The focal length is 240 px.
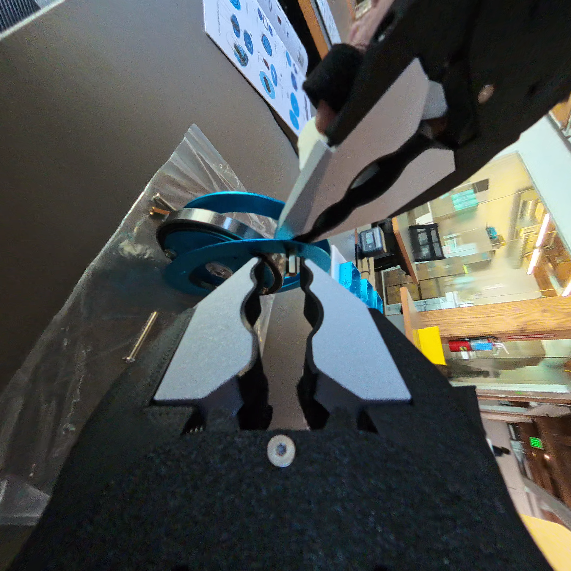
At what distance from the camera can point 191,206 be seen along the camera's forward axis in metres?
0.163

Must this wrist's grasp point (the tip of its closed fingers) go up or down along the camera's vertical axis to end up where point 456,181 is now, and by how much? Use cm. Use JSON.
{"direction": "up", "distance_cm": 4.3}

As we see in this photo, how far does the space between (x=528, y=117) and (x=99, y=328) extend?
253 millimetres

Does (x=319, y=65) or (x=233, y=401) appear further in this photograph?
(x=319, y=65)

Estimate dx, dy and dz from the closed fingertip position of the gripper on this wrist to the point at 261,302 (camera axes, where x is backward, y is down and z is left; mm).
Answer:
(-130, 35, 28)

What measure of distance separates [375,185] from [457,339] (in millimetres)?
2827

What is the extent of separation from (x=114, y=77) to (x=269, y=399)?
31.8 centimetres

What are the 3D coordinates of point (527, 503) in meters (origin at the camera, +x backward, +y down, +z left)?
(-4.603, 4.180, -4.648)

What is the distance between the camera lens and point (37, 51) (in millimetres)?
149

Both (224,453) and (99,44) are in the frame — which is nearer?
(224,453)

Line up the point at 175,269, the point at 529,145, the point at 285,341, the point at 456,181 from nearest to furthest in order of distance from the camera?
the point at 456,181
the point at 175,269
the point at 285,341
the point at 529,145

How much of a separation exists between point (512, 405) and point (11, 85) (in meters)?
6.879

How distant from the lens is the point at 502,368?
376.1 cm

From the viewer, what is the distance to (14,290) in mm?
122

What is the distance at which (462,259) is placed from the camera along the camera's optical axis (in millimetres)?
4276

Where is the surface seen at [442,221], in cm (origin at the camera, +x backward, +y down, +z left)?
(-468.2, -125.8, -307.2)

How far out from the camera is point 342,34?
1.132 meters

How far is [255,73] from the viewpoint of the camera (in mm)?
367

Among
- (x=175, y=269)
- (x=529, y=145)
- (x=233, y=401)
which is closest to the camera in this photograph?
(x=233, y=401)

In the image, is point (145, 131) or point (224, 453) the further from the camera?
point (145, 131)

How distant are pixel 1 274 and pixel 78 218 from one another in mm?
49

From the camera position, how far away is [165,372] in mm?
70

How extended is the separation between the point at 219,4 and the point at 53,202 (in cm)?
37.4

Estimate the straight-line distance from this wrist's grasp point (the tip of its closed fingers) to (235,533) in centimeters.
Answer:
12.6

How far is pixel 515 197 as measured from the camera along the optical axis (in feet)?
13.554

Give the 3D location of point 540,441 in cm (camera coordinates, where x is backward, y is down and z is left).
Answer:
(-478.8, 311.1, -510.3)

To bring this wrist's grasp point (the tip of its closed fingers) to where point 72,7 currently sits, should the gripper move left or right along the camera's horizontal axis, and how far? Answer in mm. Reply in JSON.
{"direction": "left", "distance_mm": 151}
